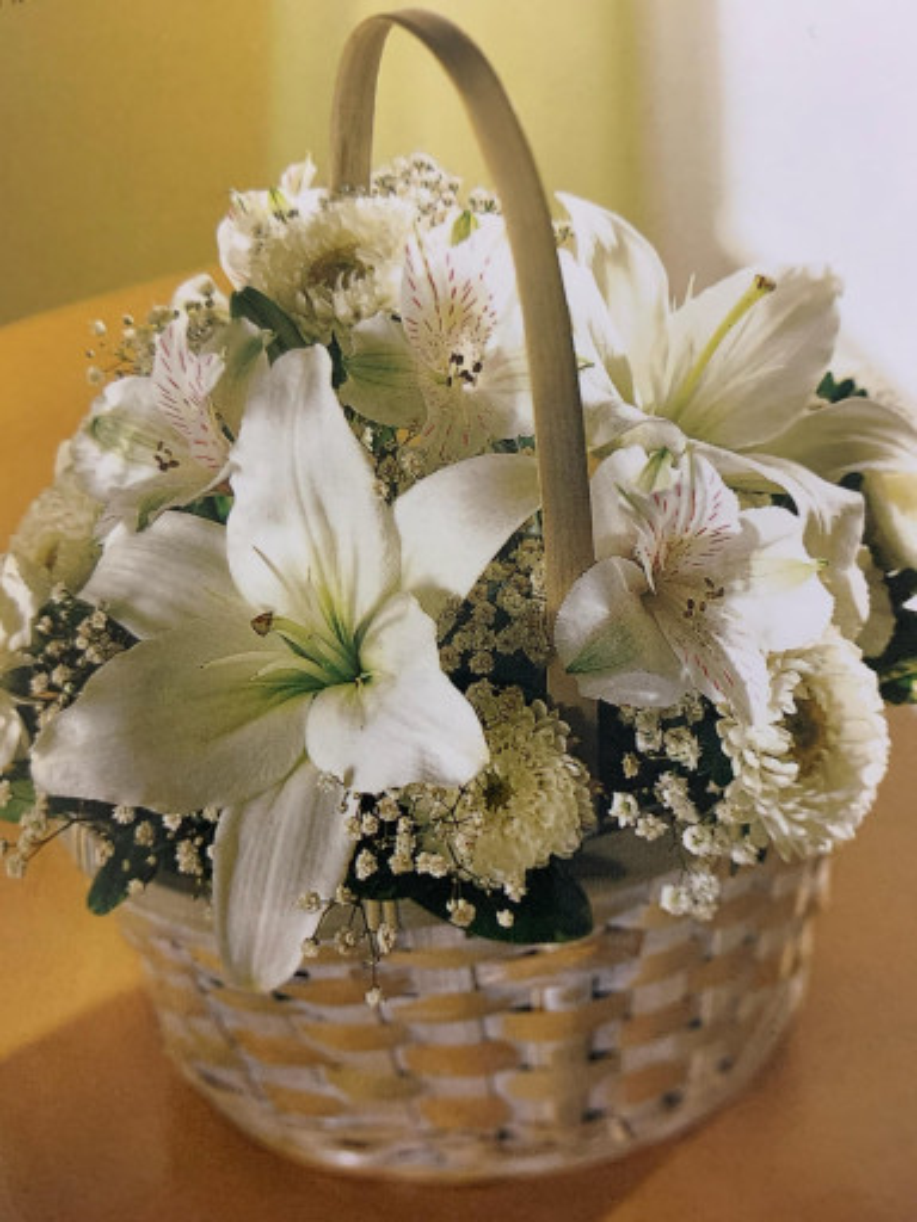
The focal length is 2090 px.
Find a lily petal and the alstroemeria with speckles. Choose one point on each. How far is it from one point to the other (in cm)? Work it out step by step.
Lily petal: at (306, 500), depth ≈ 55.7 cm
Alstroemeria with speckles: at (447, 347), depth ≈ 59.9 cm
Offset in the image plane ≈ 5.9 cm
Depth offset = 59.9 − 55.7 = 4.2 cm
Distance = √(offset in the image plane² + depth offset²) = √(5.9² + 4.2²) = 7.2 cm
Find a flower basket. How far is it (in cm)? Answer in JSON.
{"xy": [490, 1032], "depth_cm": 59.8}
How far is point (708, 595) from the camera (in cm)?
57.2
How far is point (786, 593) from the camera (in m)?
0.560
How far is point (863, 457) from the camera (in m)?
0.633
